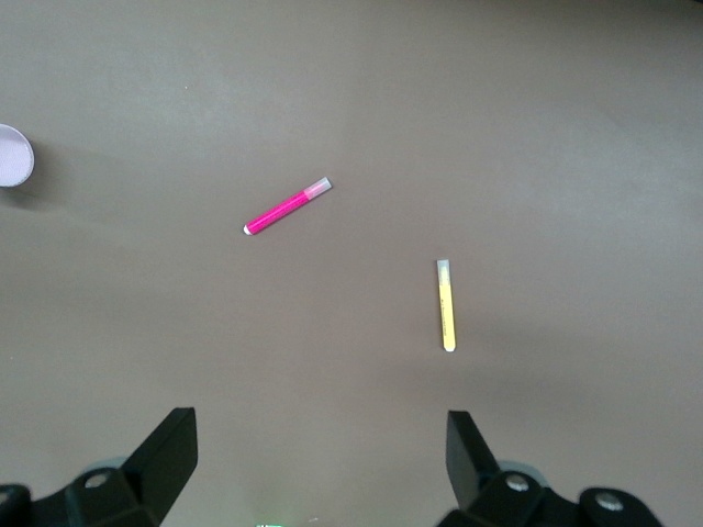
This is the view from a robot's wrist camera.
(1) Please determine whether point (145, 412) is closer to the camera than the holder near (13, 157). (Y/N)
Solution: N
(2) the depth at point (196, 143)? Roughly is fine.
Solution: 22 inches
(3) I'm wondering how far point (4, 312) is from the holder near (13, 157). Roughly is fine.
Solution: 9 inches
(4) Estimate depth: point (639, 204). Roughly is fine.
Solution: 23 inches
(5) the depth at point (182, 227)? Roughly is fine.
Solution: 23 inches
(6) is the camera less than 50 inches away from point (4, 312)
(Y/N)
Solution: Y
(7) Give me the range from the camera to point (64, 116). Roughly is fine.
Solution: 22 inches
